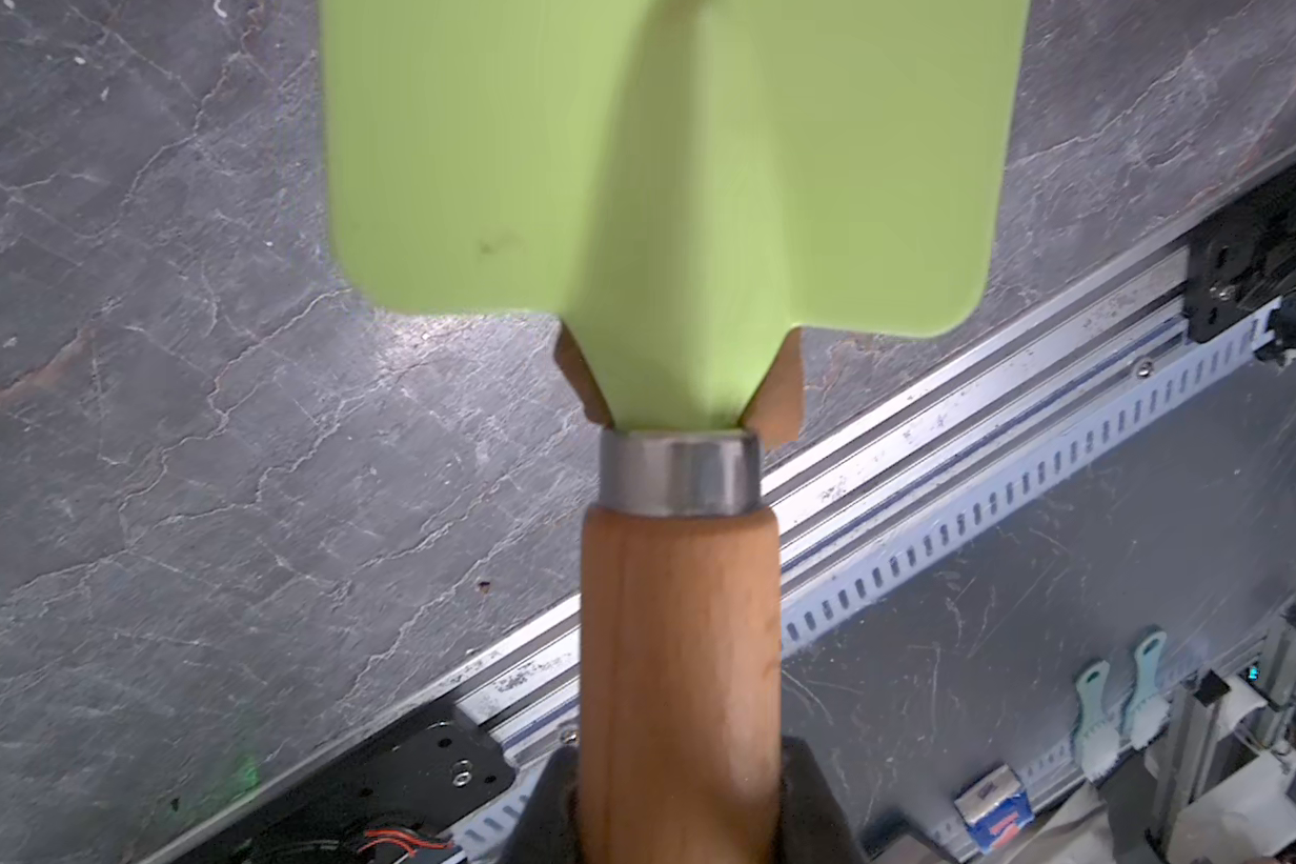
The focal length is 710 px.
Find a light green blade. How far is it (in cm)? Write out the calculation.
Pixel: (676, 5)
Edges: (325, 106), (1009, 106)
Apparent span = 1009 - 325 = 684 px
Real span ≈ 7.1 cm
Depth = focal length × real span / apparent span = 710 × 7.1 / 684 = 7.4 cm
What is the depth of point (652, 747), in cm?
6.7
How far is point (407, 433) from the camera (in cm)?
24.3
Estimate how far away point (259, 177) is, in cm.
18.9
